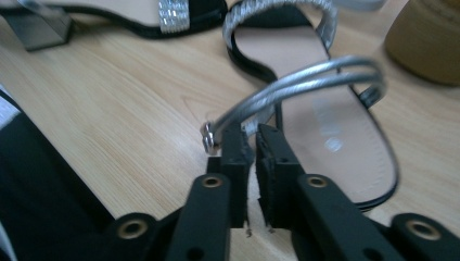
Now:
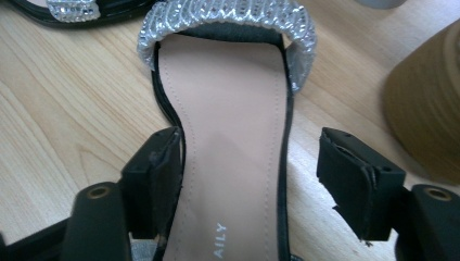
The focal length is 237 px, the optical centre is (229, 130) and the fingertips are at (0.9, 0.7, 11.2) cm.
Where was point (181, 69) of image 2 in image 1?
[251, 43]
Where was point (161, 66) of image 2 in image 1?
[237, 43]
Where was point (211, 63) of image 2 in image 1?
[269, 38]
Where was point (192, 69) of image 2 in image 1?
[258, 42]
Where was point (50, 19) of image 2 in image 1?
[156, 31]
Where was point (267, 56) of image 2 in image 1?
[304, 31]
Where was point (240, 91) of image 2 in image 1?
[293, 49]
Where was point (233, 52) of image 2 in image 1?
[282, 32]
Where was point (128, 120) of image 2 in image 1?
[215, 79]
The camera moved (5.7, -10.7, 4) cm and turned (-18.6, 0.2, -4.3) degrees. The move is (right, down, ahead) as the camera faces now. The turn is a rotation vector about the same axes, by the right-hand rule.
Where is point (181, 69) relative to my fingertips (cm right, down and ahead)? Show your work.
Match in image 1: (251, 43)
Lens distortion: small
Without the rotation = (251, 43) rotated by (18.6, -0.2, 4.3) degrees = (266, -58)
Shift in y = -58 - 69 = -127 px
Pixels from centre = -58 - 130 = -188 px
Depth = (focal length * move down - pixels from centre * move ahead) / shift = (237 * (-10.7) - (-188) * 4) / (-127) = (-2535.9 - (-752)) / (-127) = -1783.9 / (-127) = 14.0 cm
Right of the camera = (x - centre x) * depth / focal length = (181 - 229) * 14.0 / 237 = -2.8 cm
Down from the camera = (y - centre y) * depth / focal length = (69 - 130) * 14.0 / 237 = -3.6 cm
From the fingertips = (right, down, depth) - fingertips = (-2.8, -3.6, 14.0) - (0.9, 0.7, 11.2) = (-3.7, -4.3, 2.8) cm
Between the fingers? no
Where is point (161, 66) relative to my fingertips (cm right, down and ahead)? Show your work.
Match in image 1: (237, 43)
Lens distortion: small
Without the rotation = (237, 43) rotated by (18.6, -0.2, 4.3) degrees = (249, -59)
Shift in y = -59 - 66 = -125 px
Pixels from centre = -59 - 130 = -189 px
Depth = (focal length * move down - pixels from centre * move ahead) / shift = (237 * (-10.7) - (-189) * 4) / (-125) = (-2535.9 - (-756)) / (-125) = -1779.9 / (-125) = 14.2 cm
Right of the camera = (x - centre x) * depth / focal length = (161 - 229) * 14.2 / 237 = -4.1 cm
Down from the camera = (y - centre y) * depth / focal length = (66 - 130) * 14.2 / 237 = -3.8 cm
From the fingertips = (right, down, depth) - fingertips = (-4.1, -3.8, 14.2) - (0.9, 0.7, 11.2) = (-5.0, -4.5, 3.0) cm
Between the fingers? no
